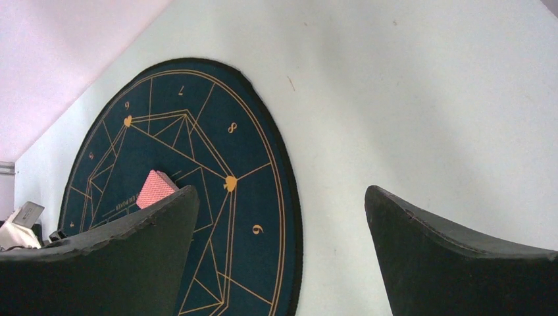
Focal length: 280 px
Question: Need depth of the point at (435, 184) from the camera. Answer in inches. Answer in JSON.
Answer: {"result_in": 10.6}

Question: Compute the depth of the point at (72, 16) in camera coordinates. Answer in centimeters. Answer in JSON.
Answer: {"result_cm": 51.0}

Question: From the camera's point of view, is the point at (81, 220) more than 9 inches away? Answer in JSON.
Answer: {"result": true}

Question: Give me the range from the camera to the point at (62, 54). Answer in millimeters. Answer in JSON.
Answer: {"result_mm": 570}

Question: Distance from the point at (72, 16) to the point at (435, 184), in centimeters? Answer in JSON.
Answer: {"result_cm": 64.5}

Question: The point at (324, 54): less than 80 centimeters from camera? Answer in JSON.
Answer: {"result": true}

